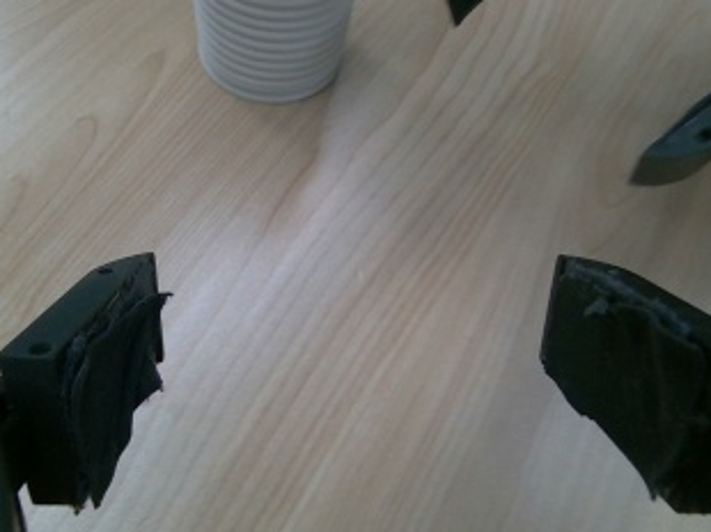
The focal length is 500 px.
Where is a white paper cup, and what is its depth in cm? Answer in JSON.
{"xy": [271, 40], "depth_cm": 21.0}
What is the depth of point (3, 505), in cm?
5.0
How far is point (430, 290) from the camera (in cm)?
21.0
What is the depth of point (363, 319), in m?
0.20
